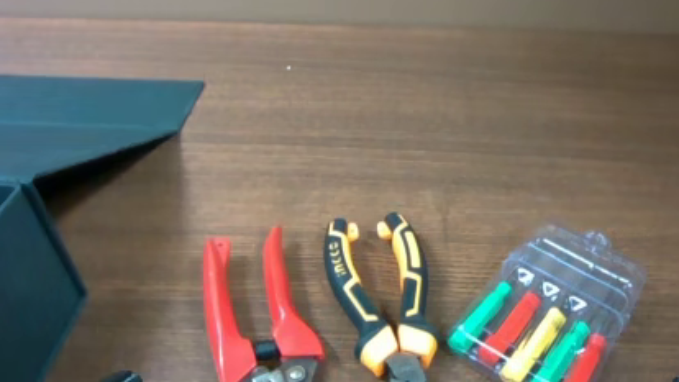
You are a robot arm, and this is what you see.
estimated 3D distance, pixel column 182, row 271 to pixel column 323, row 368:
10.8 cm
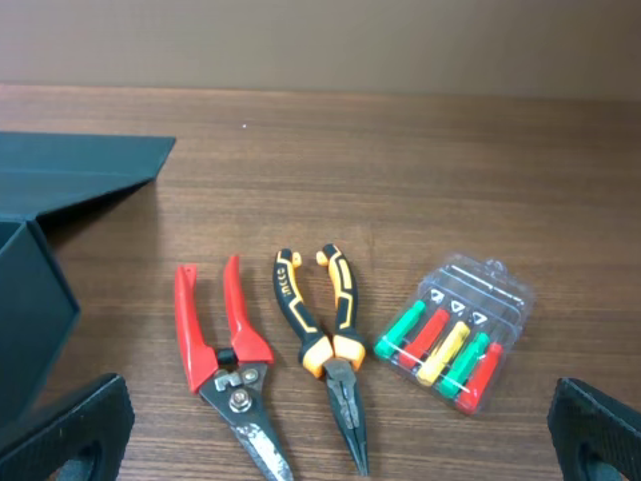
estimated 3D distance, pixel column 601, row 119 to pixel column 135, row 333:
60.0 cm
